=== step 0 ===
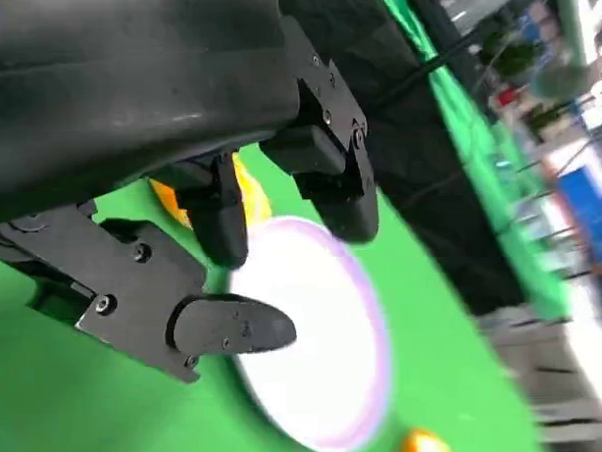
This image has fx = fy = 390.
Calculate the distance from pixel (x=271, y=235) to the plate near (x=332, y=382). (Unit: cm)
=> 13.8
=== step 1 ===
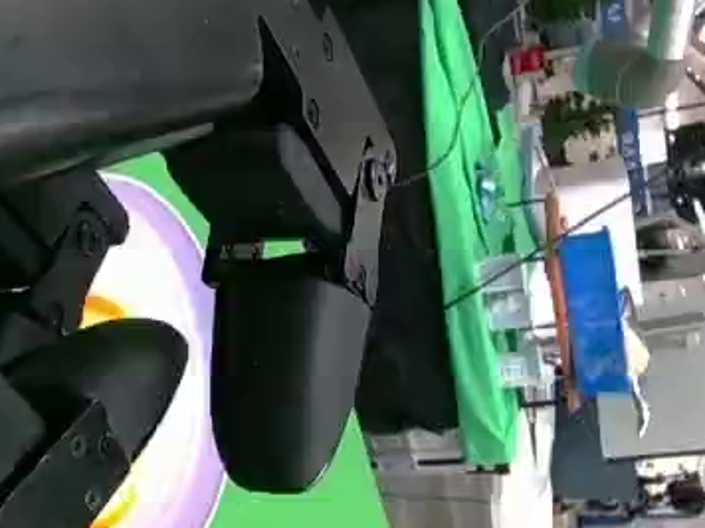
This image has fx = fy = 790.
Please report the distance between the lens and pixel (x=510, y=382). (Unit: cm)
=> 112.3
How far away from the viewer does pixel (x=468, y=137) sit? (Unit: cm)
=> 110.4
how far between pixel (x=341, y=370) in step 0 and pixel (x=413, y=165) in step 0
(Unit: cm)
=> 65.3
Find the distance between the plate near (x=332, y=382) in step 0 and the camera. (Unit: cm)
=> 33.0
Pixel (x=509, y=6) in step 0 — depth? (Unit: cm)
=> 67.1
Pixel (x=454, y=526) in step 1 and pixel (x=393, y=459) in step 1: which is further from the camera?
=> pixel (x=454, y=526) in step 1
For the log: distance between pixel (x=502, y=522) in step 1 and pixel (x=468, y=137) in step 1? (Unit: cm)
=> 57.2
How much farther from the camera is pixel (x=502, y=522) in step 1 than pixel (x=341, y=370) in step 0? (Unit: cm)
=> 82.6
